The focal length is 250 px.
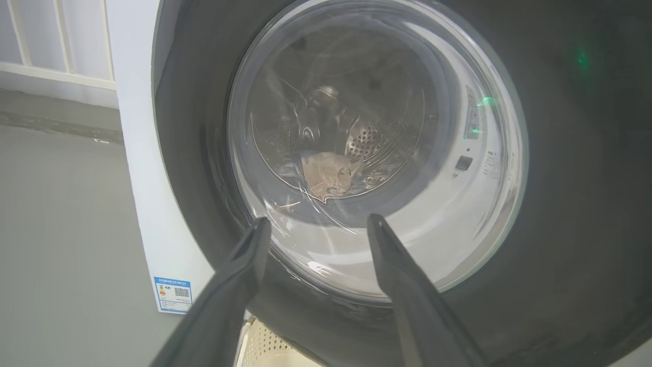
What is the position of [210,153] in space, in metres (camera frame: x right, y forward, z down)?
(-0.144, 0.310, -0.030)

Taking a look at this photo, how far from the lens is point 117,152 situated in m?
0.945

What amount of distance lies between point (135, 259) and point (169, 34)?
1.938ft

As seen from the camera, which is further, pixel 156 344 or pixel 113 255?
pixel 113 255

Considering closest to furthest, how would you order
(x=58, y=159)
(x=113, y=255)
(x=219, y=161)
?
1. (x=219, y=161)
2. (x=113, y=255)
3. (x=58, y=159)

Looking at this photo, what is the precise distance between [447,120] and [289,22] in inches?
9.57

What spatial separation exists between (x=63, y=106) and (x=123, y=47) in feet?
3.674

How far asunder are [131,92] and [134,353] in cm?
46.9

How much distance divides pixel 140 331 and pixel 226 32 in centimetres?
56.6

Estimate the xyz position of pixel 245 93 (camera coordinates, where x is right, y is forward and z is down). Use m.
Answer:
(-0.096, 0.296, -0.100)

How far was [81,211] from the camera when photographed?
68.0 centimetres

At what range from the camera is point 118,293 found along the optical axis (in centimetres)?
52.0

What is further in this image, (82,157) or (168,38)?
(82,157)

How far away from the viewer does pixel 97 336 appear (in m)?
0.443

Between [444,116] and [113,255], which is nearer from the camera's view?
[444,116]

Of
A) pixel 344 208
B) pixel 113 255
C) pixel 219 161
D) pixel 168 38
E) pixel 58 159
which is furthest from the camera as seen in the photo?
pixel 58 159

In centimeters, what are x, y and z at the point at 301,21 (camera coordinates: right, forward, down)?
(-2.5, 25.4, -16.1)

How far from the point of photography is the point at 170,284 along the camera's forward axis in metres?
0.458

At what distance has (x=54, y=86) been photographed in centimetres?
95.0

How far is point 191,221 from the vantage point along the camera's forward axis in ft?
1.104

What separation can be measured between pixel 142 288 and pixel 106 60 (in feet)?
2.697

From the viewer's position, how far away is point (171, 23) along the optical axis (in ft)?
0.762

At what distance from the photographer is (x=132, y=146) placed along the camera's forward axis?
32.0cm
